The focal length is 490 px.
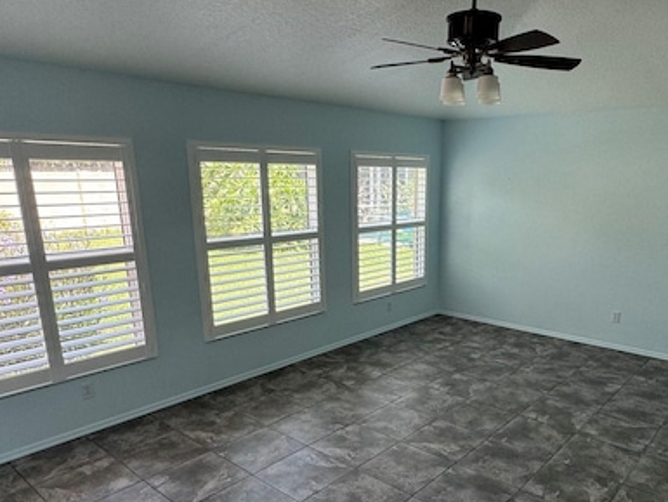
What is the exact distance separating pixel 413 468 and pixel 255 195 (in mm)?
2756

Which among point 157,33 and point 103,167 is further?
point 103,167

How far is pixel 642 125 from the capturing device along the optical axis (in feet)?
15.6

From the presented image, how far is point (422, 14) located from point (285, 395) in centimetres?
312

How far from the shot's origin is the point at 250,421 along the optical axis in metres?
3.83

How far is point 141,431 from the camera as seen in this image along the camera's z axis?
376 centimetres

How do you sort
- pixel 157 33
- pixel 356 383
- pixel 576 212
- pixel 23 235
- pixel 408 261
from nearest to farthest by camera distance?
1. pixel 157 33
2. pixel 23 235
3. pixel 356 383
4. pixel 576 212
5. pixel 408 261

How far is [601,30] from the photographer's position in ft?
8.43

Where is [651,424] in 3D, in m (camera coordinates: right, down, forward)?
(2.45, 1.34, 3.35)

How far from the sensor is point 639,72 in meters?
3.34

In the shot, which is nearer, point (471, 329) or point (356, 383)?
point (356, 383)

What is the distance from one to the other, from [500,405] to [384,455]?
1233 mm

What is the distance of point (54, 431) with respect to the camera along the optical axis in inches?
142

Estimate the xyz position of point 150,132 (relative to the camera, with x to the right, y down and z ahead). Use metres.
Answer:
(-1.32, -0.83, 4.01)

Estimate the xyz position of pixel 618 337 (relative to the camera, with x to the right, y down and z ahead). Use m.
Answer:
(3.20, 0.97, 5.04)

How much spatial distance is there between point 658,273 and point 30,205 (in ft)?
17.9

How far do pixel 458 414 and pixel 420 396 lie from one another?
439 millimetres

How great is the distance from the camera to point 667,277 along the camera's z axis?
184 inches

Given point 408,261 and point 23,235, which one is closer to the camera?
point 23,235

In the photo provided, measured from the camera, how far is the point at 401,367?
4794mm

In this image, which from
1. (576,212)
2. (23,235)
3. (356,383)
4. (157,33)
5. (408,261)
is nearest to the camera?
(157,33)

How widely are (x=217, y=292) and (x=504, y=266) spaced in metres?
3.51

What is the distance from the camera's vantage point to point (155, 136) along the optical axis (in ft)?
13.2
